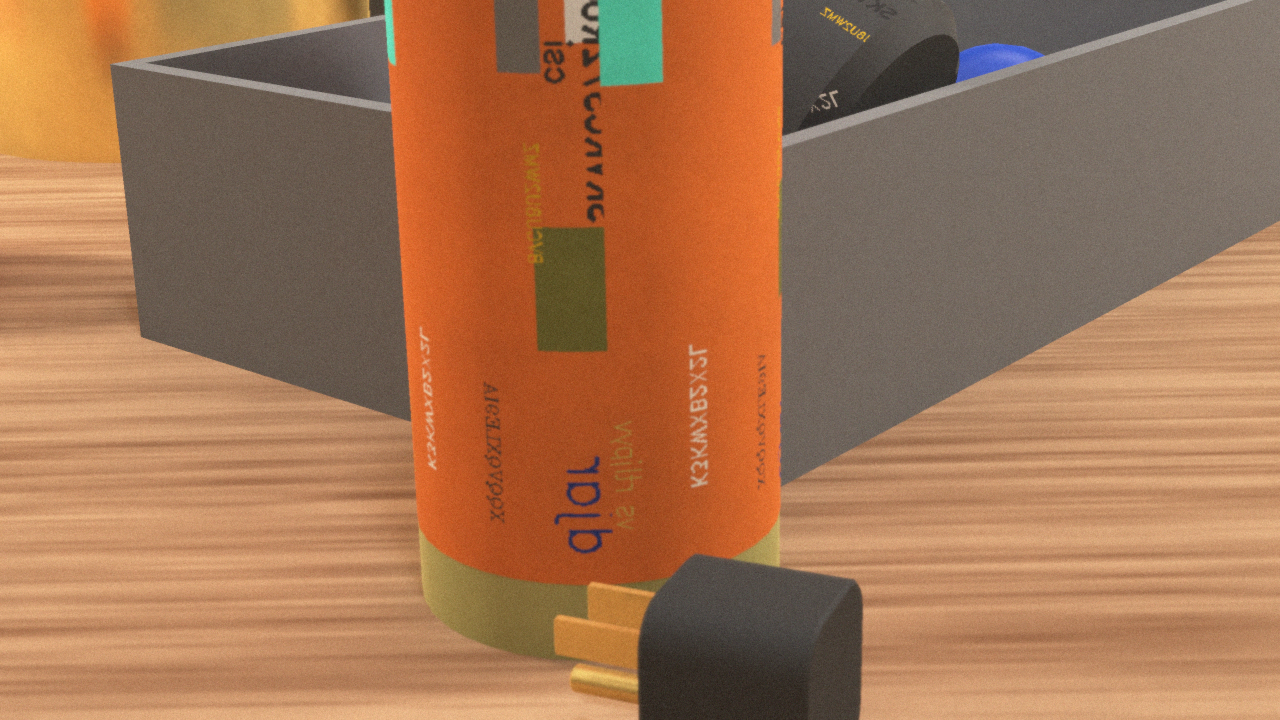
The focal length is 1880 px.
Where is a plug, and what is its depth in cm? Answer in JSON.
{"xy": [723, 644], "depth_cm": 28.0}
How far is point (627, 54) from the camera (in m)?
0.301
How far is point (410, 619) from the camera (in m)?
0.352
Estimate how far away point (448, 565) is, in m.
0.344
